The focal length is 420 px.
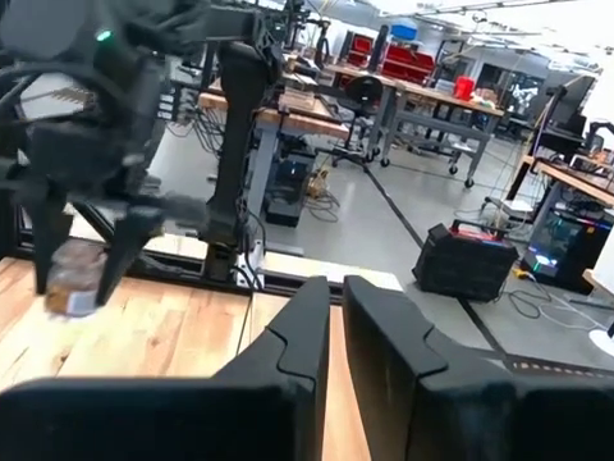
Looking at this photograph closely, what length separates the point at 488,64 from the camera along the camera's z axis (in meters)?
4.80

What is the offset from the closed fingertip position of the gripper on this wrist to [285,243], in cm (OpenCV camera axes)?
(-14.2, 6.5, 246.4)

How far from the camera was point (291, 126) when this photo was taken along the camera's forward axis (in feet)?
6.75

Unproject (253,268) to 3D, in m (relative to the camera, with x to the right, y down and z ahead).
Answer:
(-0.103, 0.072, 0.796)

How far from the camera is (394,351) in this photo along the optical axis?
0.228 ft

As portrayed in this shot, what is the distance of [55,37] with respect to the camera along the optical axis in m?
0.26

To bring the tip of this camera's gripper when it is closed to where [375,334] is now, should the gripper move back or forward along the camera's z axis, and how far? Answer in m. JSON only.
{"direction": "back", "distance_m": 0.029}

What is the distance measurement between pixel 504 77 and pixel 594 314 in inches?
121.33

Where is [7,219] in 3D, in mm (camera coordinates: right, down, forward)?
(-491, -18, 659)

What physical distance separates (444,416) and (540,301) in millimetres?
3041

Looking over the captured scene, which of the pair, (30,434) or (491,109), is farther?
(491,109)

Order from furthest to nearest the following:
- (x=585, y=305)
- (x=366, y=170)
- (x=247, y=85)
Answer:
(x=366, y=170) → (x=585, y=305) → (x=247, y=85)

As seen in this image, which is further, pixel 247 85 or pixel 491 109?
pixel 491 109

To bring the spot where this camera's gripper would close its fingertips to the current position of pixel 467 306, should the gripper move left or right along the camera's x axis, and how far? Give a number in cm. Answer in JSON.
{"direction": "right", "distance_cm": 90.9}

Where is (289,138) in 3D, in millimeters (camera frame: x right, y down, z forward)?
(-109, -558, 2521)

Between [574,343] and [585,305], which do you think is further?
[585,305]

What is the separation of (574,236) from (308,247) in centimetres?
183.5

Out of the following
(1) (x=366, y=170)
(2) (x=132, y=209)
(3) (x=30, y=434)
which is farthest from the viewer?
(1) (x=366, y=170)

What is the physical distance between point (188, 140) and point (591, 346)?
3.44m

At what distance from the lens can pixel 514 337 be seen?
2.23 metres

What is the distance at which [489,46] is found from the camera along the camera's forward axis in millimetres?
4818

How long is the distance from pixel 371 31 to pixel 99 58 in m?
5.22

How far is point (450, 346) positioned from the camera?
0.07 meters

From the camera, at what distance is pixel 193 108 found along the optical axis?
207.9 cm

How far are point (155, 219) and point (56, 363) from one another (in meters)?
0.34

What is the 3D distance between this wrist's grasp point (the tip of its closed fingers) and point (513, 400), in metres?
0.07

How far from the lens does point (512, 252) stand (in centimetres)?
235.6
